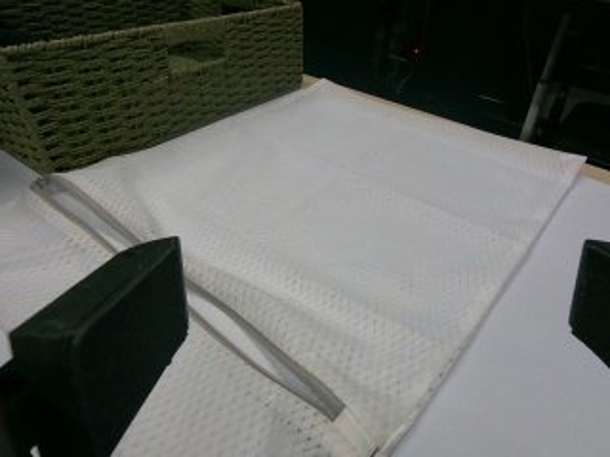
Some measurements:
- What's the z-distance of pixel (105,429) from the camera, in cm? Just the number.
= 6.7
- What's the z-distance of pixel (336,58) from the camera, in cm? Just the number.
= 226.9
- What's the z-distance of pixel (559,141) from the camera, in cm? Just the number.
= 108.2
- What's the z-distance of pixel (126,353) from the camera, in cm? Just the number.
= 7.3
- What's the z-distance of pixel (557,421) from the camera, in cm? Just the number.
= 21.7
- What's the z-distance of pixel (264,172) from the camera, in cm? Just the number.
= 43.3
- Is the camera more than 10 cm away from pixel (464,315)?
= Yes
